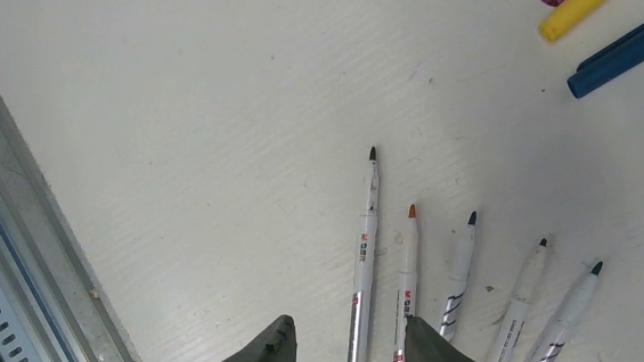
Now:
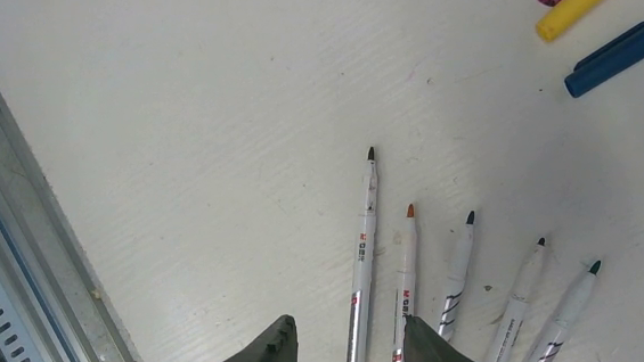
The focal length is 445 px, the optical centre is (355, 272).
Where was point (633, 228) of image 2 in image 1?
[635, 229]
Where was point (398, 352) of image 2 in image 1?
[399, 352]
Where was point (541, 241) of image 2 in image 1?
[543, 242]
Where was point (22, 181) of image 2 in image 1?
[20, 180]
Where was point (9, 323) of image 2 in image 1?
[7, 323]
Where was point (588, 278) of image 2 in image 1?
[590, 279]
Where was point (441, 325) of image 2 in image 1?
[442, 325]
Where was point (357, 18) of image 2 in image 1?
[359, 17]
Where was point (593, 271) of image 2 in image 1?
[595, 272]
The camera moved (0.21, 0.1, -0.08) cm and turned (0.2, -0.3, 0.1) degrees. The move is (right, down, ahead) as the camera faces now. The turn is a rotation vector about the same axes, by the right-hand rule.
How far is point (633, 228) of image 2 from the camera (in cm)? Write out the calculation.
Same point in image 1: (635, 229)
Lens distortion: small
Corrected for the turn = (635, 229) rotated by (-0.2, 0.3, -0.1) degrees = (638, 230)
Parallax in x = 638 - 633 = 5 px, too small to triangulate
Estimated depth: about 20.9 cm
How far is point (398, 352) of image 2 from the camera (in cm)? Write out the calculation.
Same point in image 1: (399, 352)
Lens distortion: small
Corrected for the turn = (399, 352) rotated by (-0.2, 0.3, -0.1) degrees = (402, 354)
Parallax in x = 402 - 398 = 4 px, too small to triangulate
Estimated depth: about 24.7 cm
